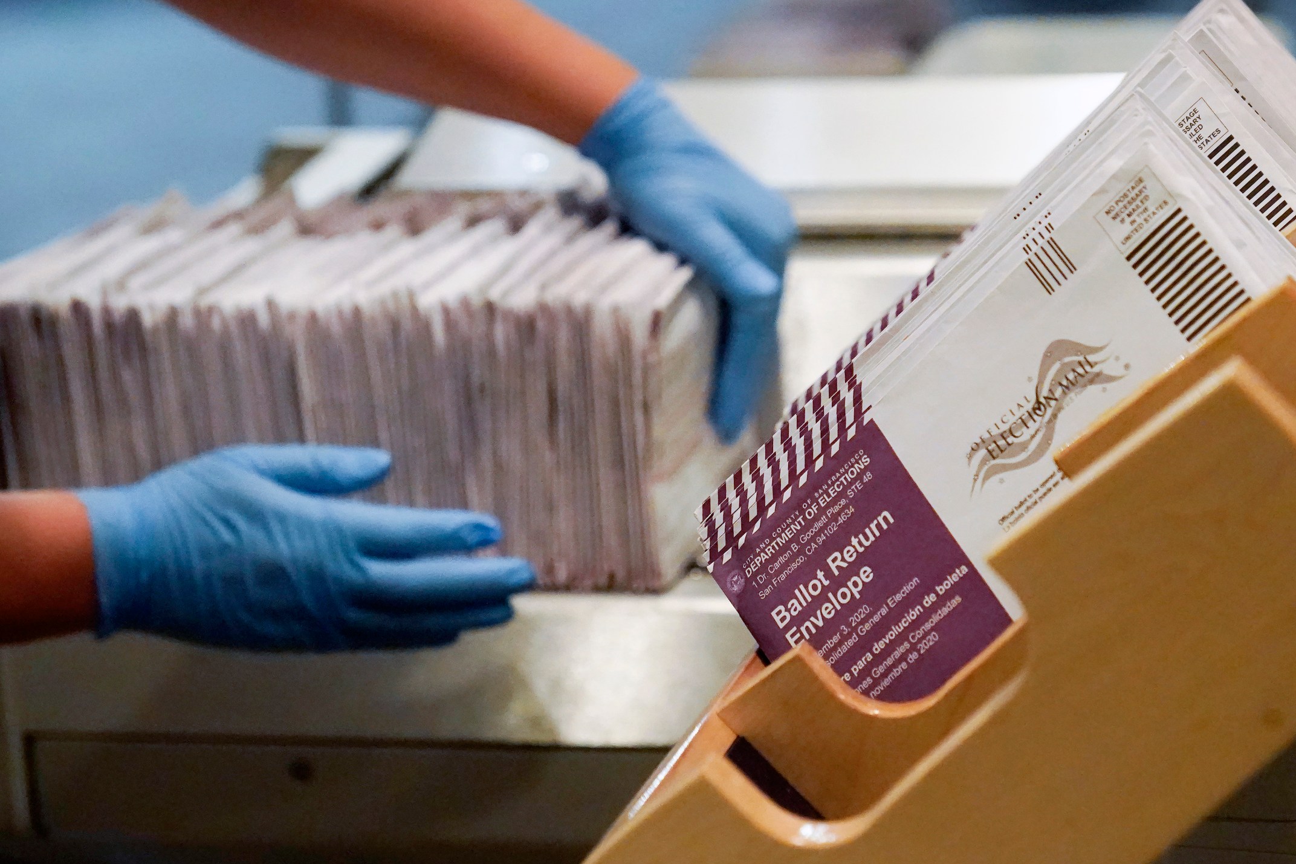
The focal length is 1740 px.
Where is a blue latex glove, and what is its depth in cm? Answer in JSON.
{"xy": [291, 557], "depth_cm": 79.0}
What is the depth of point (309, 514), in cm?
78.9
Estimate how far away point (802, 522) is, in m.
0.532
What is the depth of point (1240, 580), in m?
0.422
